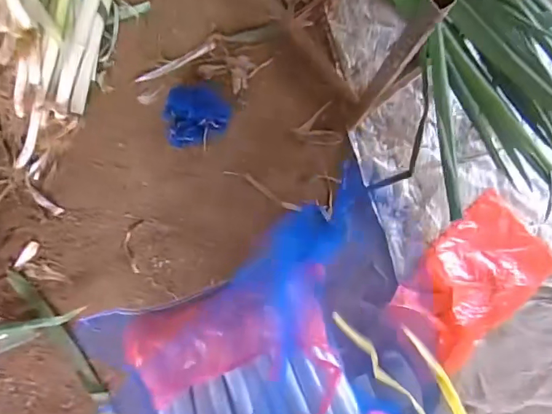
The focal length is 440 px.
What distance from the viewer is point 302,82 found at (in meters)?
0.964

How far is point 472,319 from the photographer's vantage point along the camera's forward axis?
89.7cm

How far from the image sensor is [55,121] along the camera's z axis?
0.876 m

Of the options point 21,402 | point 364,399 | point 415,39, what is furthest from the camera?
point 21,402

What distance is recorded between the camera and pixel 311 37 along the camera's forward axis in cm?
97.2

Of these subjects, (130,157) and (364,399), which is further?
(130,157)

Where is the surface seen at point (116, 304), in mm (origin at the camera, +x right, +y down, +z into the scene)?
(-320, 197, 876)

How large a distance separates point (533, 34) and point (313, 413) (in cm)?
69.3

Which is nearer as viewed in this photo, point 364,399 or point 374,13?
point 364,399

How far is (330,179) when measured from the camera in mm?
954

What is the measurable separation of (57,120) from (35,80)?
3.28 inches

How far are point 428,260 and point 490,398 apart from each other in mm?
306

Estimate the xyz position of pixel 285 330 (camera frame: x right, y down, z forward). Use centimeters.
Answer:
(1.2, 15.3, 54.2)

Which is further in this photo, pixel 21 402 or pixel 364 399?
pixel 21 402

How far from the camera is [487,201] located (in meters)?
0.957

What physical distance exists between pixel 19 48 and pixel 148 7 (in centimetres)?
28.5

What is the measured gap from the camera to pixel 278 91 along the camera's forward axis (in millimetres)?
958

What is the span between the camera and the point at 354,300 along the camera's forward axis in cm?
88.8

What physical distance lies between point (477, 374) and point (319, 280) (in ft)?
1.680

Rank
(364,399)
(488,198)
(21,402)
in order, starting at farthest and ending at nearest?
(488,198)
(21,402)
(364,399)

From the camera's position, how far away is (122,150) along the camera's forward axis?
0.907m

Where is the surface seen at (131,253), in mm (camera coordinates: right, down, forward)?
(-296, 95, 897)

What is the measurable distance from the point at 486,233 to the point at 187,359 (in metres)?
0.724
